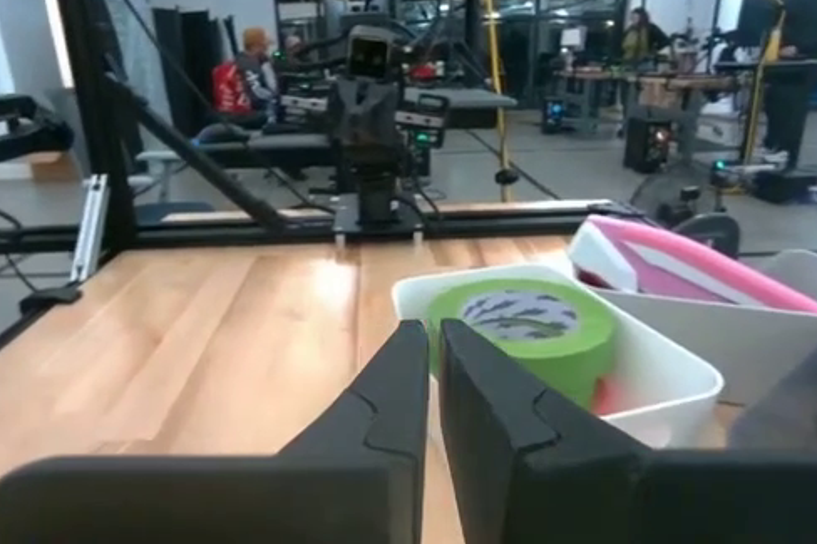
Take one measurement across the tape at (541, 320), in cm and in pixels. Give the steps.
Real size ≈ 12.0 cm
Opposite edges: (428, 312), (613, 354)
Size in the image = √((613 − 428)² + (354 − 312)²) = 190 px
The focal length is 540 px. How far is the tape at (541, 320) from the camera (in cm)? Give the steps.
Depth = focal length × real size ÷ size in the image = 540 × 12.0 ÷ 190 = 34.1 cm
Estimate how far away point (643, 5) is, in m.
4.27
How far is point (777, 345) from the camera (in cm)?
36.2
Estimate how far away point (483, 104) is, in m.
1.26
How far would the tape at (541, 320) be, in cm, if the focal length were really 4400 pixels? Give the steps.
Depth = focal length × real size ÷ size in the image = 4400 × 12.0 ÷ 190 = 277.9 cm
